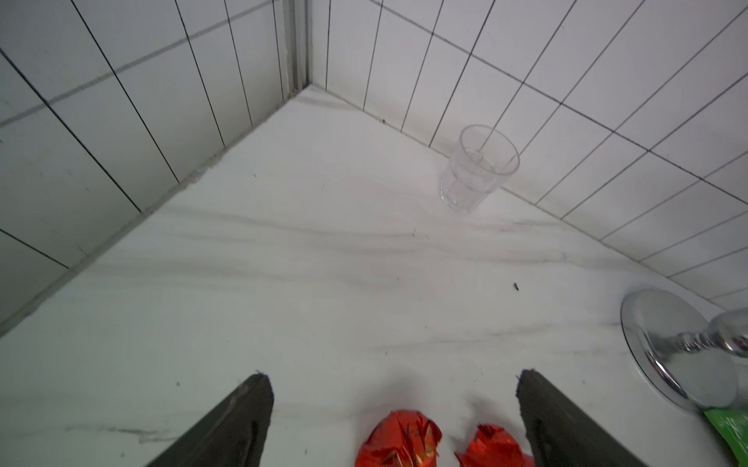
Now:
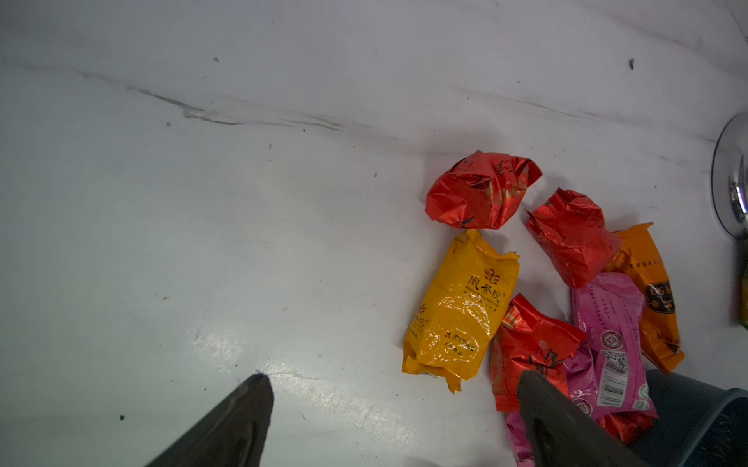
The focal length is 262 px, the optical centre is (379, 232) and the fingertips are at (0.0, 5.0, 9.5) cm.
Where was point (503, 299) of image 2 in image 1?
out of view
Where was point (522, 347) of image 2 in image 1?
out of view
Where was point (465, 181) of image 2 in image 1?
[375, 458]
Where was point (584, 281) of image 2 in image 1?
out of view
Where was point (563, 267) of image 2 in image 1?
out of view
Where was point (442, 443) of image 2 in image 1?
out of view
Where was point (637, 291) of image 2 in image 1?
out of view
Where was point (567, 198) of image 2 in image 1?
[488, 434]
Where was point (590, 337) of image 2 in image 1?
out of view
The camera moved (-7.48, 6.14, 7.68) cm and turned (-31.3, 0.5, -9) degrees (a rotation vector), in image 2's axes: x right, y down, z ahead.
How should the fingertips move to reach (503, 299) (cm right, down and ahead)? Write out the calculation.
In image 1: out of view, so can't triangulate
Depth ~ 19.2 cm
Right of the camera ~ 9.1 cm
Down from the camera ~ 4.6 cm
Offset = (right, down, depth) - fingertips = (9.1, 4.6, 19.2) - (0.0, 5.0, 9.5) = (9.1, -0.4, 9.7) cm
If I closed now, would that point be between the fingertips? no
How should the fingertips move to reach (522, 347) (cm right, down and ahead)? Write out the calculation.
In image 1: out of view, so can't triangulate
Depth ~ 20.0 cm
Right of the camera ~ 10.9 cm
Down from the camera ~ 8.2 cm
Offset = (right, down, depth) - fingertips = (10.9, 8.2, 20.0) - (0.0, 5.0, 9.5) = (10.9, 3.2, 10.5) cm
If I closed now, would that point be between the fingertips? no
